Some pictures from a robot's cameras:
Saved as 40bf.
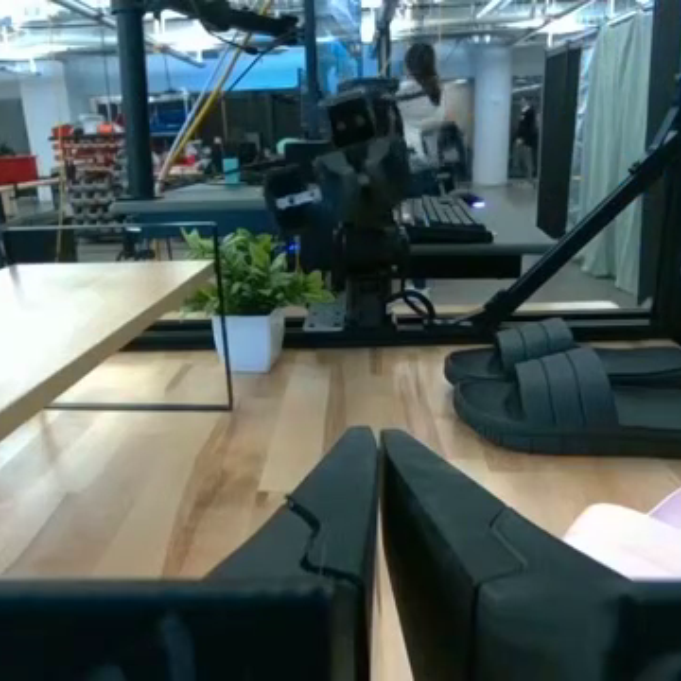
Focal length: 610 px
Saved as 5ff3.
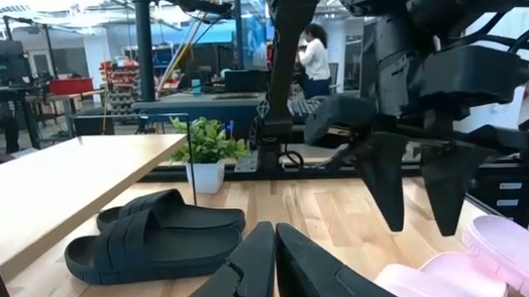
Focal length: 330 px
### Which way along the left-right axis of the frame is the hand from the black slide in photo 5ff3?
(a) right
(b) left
a

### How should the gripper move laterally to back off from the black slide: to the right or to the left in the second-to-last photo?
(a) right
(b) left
b

